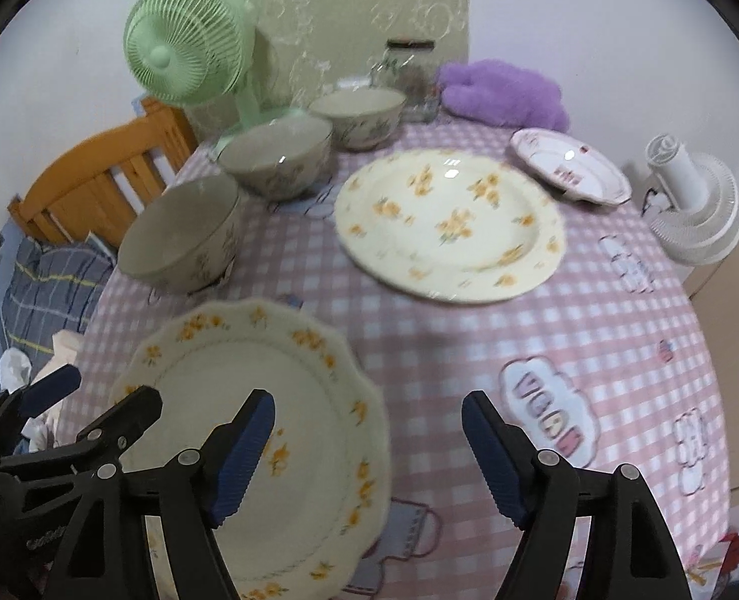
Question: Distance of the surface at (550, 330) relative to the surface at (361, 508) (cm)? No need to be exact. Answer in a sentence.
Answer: The actual distance between the surface at (361, 508) and the surface at (550, 330) is close to 19 cm.

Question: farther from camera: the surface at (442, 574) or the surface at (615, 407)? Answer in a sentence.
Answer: Between the surface at (442, 574) and the surface at (615, 407), the one lying at greater depth is the surface at (615, 407).

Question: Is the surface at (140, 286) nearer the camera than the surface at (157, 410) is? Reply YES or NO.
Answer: NO

